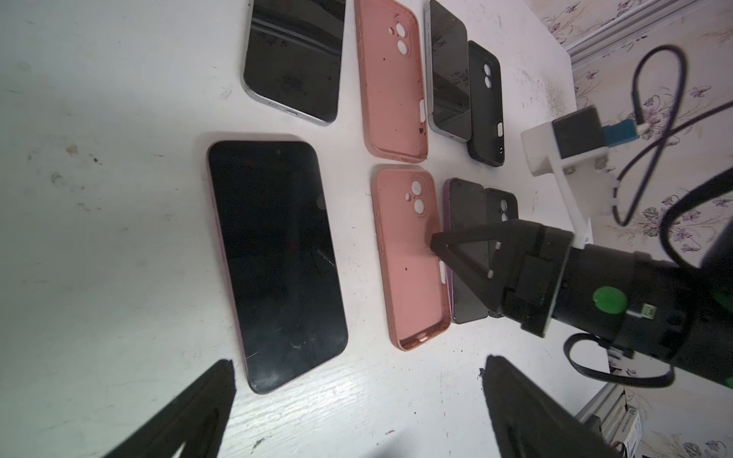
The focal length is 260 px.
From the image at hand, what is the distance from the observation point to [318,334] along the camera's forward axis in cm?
18.0

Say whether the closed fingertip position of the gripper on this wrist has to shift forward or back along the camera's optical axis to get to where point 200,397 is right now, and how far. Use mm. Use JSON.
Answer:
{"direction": "back", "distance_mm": 19}

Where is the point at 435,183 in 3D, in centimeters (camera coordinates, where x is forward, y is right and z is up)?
(28.0, 8.1, 4.3)

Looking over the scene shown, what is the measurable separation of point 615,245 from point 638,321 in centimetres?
64.6

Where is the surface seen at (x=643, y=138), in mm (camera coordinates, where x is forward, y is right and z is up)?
(585, 641, 186)

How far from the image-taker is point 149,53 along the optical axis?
5.74 inches

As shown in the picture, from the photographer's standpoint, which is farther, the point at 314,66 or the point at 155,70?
the point at 314,66

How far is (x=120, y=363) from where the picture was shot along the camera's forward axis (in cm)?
12.7

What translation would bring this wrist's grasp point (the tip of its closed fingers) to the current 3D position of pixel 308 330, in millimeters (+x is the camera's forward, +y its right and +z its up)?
(82, -36, -16)

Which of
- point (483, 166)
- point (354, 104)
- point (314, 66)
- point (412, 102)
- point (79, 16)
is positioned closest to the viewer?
point (79, 16)

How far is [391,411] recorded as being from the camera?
21.6 centimetres

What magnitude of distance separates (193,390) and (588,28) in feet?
3.071

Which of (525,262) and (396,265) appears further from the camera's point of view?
(396,265)

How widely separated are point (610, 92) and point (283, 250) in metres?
0.866

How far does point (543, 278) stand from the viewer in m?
0.166

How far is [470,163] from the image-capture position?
12.76 inches

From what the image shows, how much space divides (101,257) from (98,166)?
1.66 inches

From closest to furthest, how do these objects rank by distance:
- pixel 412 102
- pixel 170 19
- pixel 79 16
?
1. pixel 79 16
2. pixel 170 19
3. pixel 412 102

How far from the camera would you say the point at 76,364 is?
118mm

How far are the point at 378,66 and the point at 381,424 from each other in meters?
0.295

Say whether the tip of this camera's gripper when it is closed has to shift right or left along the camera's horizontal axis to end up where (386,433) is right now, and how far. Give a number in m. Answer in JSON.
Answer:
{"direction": "right", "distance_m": 0.021}

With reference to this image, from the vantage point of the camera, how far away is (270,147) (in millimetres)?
171

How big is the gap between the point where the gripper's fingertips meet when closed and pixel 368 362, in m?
0.126

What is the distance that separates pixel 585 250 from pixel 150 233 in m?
0.269

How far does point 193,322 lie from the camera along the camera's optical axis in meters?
0.146

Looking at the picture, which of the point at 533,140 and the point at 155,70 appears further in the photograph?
the point at 533,140

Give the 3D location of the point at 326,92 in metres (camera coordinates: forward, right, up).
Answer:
(0.203, -0.028, 0.098)
